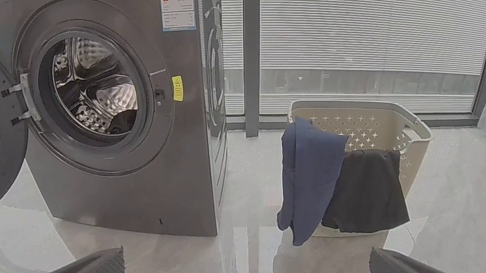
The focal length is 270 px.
Would the blue garment located at (312,152) make it through a 8 cm-wide passage? Yes or no?
Answer: no
